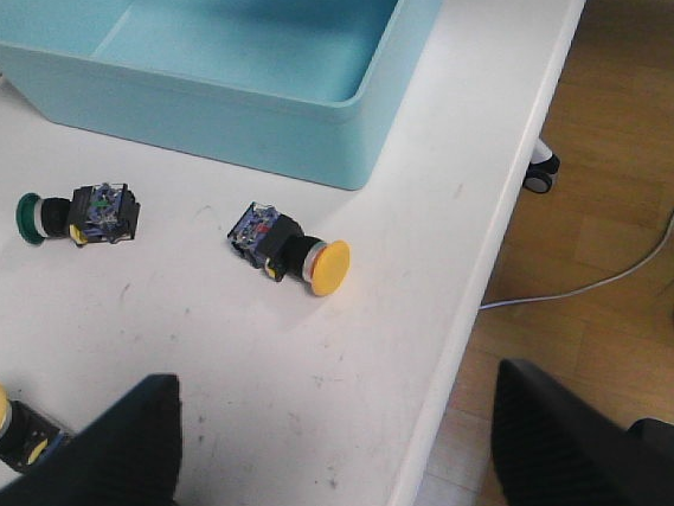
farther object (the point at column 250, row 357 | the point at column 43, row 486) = point at column 250, row 357
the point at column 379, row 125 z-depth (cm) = 41
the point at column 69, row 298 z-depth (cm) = 42
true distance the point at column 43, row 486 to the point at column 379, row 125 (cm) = 36
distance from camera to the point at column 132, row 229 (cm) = 43
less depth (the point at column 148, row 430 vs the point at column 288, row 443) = point at column 148, row 430
